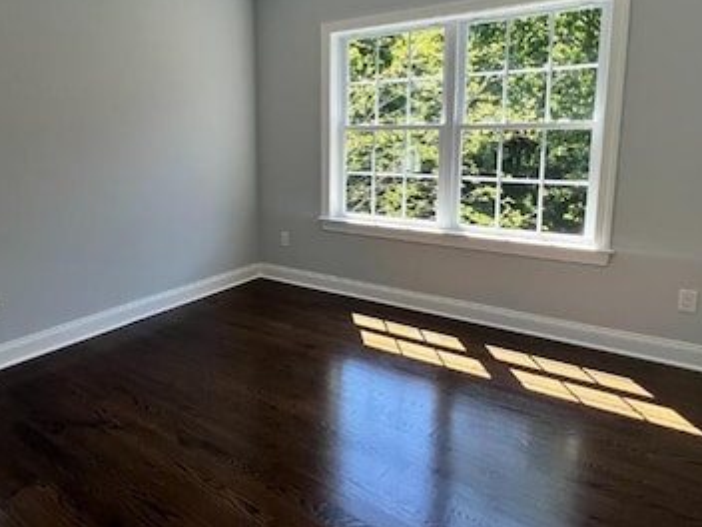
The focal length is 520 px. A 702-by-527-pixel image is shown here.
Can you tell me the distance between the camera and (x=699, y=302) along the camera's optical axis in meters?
3.09

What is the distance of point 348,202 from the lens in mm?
4189

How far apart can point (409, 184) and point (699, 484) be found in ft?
7.62

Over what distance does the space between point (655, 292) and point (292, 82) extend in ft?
9.32

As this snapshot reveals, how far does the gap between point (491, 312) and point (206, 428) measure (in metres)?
2.08

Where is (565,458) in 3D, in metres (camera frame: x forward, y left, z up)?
(2.32, -0.83, -0.76)

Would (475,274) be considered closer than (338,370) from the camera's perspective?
No

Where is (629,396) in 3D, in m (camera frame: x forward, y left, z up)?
(2.84, -1.32, -0.62)

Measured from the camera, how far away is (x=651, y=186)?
3064mm

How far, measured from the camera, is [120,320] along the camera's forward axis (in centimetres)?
341

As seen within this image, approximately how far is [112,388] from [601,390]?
97.9 inches

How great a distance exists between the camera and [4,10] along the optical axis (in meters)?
2.42

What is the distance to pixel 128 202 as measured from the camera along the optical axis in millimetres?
3333

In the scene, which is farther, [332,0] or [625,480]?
[332,0]

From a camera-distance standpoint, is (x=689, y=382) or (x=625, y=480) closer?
(x=625, y=480)

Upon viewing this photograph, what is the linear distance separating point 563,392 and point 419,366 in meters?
0.70

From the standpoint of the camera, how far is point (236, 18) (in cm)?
393

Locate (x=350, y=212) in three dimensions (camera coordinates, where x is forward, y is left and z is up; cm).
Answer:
(421, 4, 43)

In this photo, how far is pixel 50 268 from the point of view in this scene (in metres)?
2.93

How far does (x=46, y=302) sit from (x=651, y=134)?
11.7 feet

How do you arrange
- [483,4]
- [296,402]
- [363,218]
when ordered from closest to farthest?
[296,402]
[483,4]
[363,218]

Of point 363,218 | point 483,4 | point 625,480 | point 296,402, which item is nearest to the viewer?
point 625,480

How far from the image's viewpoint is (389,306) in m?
3.99
